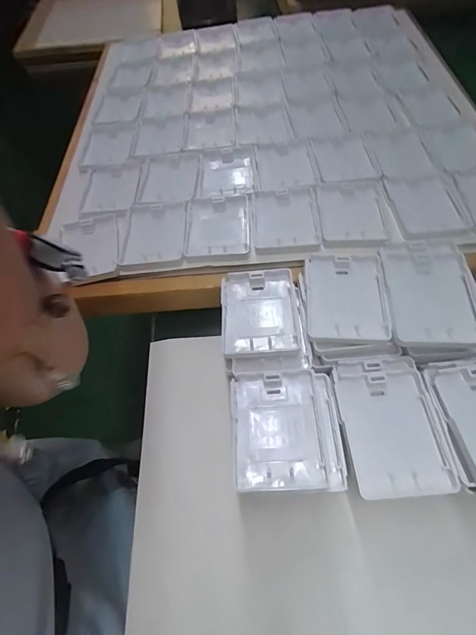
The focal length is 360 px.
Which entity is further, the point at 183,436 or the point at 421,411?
the point at 183,436

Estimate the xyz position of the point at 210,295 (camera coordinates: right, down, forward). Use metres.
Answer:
(-0.028, -0.023, 0.365)

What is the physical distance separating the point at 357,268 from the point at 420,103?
31.6cm

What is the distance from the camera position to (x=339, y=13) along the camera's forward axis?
63.7cm

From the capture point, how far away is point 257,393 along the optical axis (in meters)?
0.285

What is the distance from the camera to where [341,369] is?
0.297 m

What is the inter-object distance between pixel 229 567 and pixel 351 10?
861mm

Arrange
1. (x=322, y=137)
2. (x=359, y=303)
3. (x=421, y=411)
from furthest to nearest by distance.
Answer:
1. (x=322, y=137)
2. (x=359, y=303)
3. (x=421, y=411)

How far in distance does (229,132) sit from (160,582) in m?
0.482

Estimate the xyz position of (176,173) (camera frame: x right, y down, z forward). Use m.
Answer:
(-0.078, -0.182, 0.449)

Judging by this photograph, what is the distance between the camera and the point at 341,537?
269mm

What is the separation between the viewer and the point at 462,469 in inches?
9.38

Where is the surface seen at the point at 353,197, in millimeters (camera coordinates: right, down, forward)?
(123, -128, 381)

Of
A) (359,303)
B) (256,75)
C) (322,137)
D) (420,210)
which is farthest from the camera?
(256,75)

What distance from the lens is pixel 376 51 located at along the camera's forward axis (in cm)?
56.5

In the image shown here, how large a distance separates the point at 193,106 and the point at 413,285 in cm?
40.4

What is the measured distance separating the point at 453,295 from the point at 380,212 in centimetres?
12.6

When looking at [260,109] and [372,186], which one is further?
[260,109]

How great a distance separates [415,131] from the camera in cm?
44.4

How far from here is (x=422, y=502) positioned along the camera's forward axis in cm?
26.8

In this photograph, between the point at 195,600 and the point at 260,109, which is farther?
the point at 260,109

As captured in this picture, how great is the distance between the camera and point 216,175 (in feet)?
1.402

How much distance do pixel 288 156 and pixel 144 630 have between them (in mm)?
475
